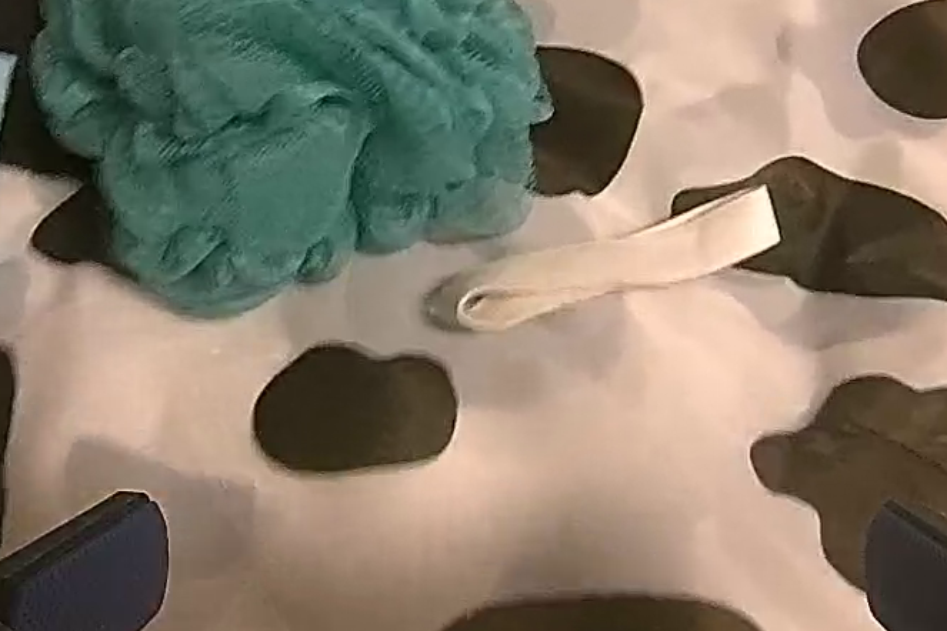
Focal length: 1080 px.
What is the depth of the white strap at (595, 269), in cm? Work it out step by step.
Actual span ≈ 9.2 cm
Opposite edges: (436, 315), (774, 219)
Span in pixels = √((774 − 436)² + (315 − 219)²) = 351 px
Depth = focal length × actual span / span in pixels = 1080 × 9.2 / 351 = 28.3 cm
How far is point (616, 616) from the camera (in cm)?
20.5
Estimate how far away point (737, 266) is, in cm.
27.8
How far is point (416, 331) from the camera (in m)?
0.254
